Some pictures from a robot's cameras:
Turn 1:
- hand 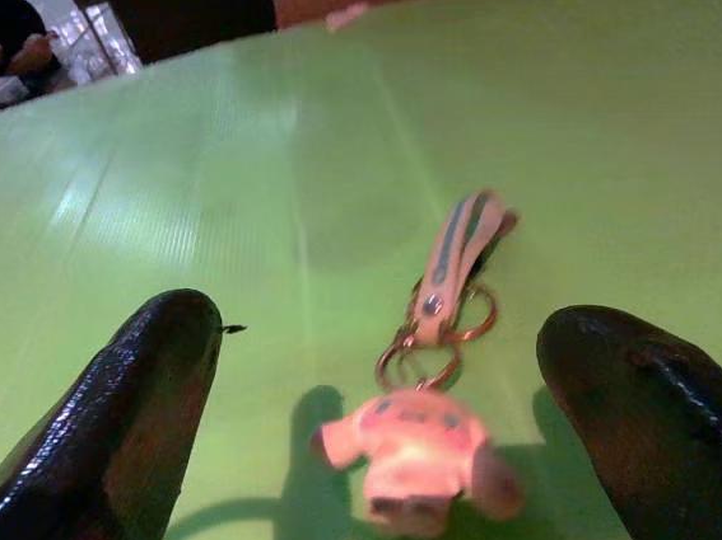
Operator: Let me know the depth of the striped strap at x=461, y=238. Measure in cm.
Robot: 19.2 centimetres
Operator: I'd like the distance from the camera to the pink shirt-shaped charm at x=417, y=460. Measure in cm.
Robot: 11.9 centimetres
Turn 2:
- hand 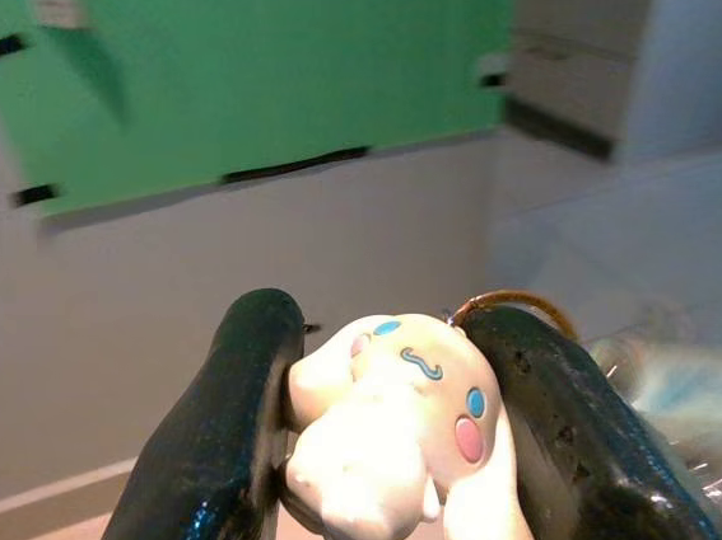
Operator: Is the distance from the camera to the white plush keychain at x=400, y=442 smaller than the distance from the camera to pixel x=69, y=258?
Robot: Yes
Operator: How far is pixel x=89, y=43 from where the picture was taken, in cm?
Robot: 48.9 centimetres
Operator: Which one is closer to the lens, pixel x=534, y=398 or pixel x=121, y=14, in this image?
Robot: Pixel x=534, y=398
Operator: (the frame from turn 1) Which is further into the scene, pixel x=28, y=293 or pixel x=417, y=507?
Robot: Pixel x=28, y=293
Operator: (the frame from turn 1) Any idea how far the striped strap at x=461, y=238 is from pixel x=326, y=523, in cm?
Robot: 10.7 centimetres
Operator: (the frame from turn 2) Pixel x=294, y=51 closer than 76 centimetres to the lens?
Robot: Yes
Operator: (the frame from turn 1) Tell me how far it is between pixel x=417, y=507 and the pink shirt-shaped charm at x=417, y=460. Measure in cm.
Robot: 1.0 centimetres
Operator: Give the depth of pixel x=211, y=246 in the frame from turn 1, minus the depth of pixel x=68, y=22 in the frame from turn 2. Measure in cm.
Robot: -23.0 centimetres
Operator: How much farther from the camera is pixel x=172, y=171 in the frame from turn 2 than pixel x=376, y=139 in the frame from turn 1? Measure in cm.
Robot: 30.7 centimetres
